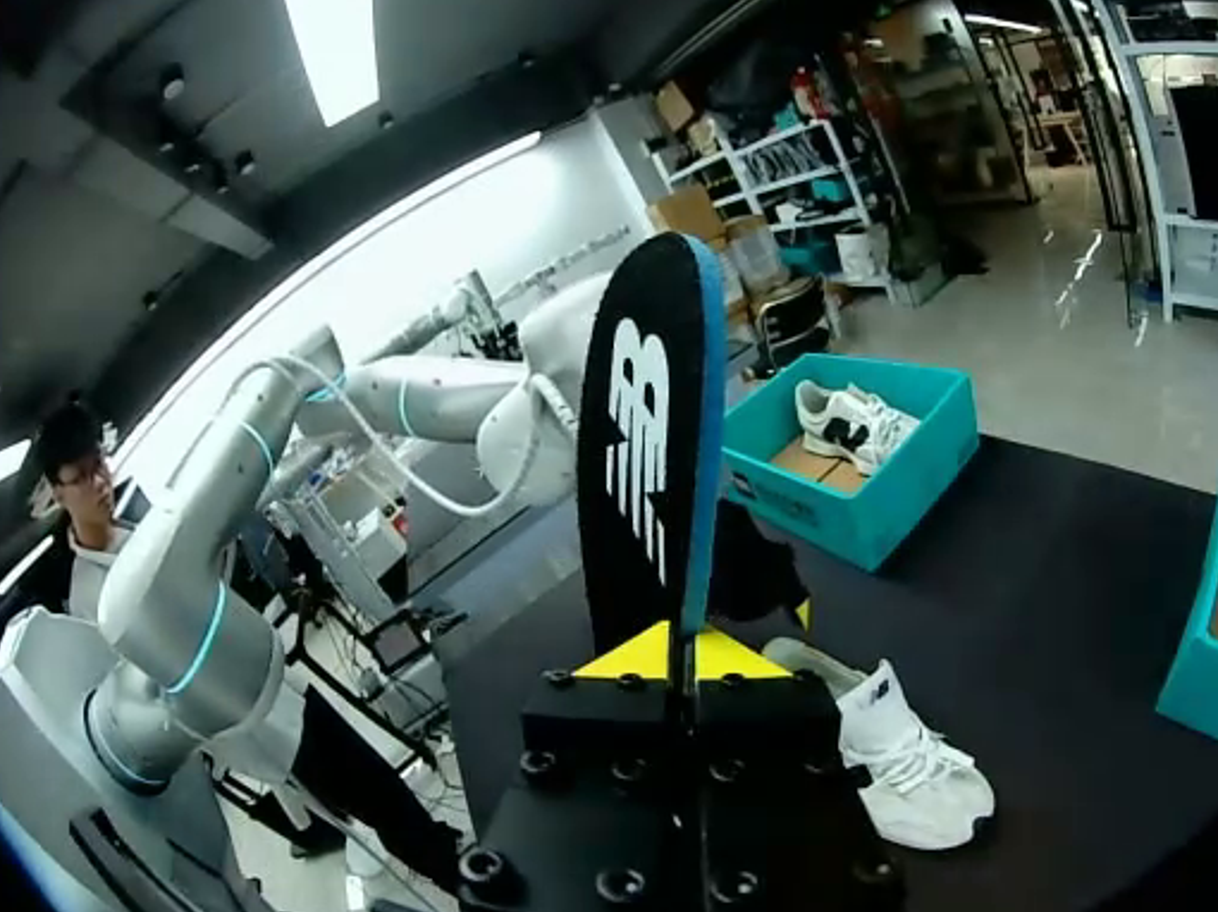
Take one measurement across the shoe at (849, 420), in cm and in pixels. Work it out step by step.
Real size ≈ 11.4 cm
Endpoints: (834, 454), (862, 393)
Size in the image = √((862 − 834)² + (454 − 393)²) = 67 px
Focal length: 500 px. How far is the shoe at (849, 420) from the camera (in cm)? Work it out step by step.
Depth = focal length × real size ÷ size in the image = 500 × 11.4 ÷ 67 = 85.1 cm
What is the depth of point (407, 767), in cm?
154.6
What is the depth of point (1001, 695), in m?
0.40
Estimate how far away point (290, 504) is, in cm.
154.6
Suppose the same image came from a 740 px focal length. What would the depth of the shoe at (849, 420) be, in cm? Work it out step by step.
Depth = focal length × real size ÷ size in the image = 740 × 11.4 ÷ 67 = 125.9 cm
